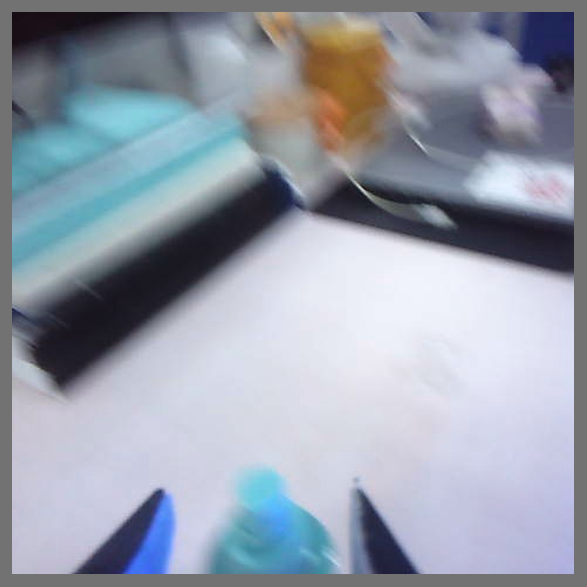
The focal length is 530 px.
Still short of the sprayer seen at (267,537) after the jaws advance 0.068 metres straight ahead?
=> No
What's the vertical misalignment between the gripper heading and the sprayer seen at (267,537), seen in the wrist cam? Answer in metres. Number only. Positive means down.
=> +0.061
